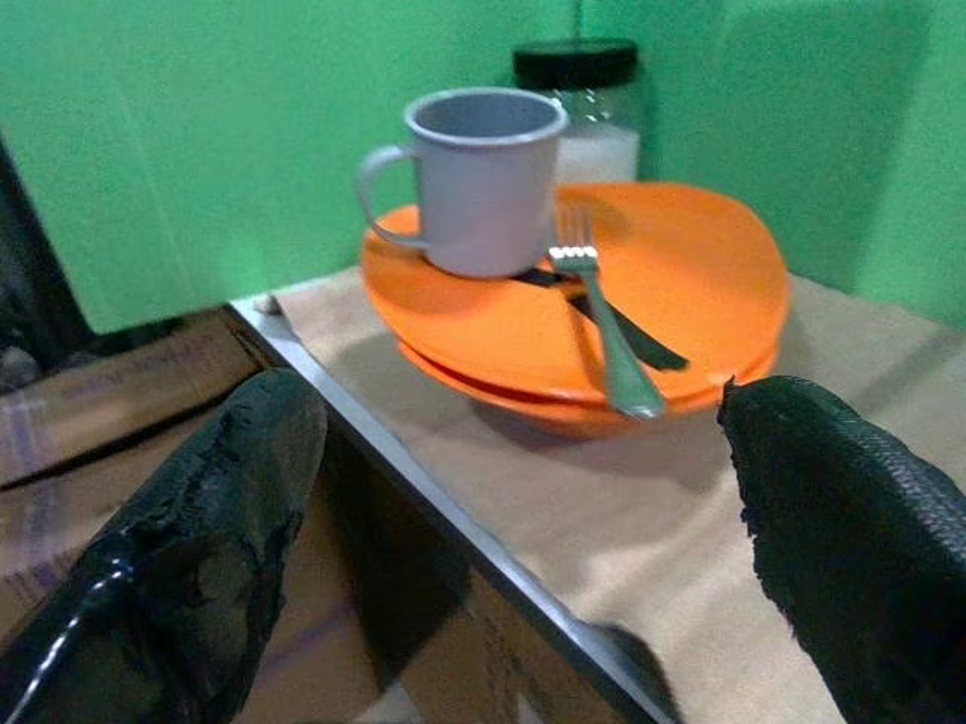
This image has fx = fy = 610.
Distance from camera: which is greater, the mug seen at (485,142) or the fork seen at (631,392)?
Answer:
mug
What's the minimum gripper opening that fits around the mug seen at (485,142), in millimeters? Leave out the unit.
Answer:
96
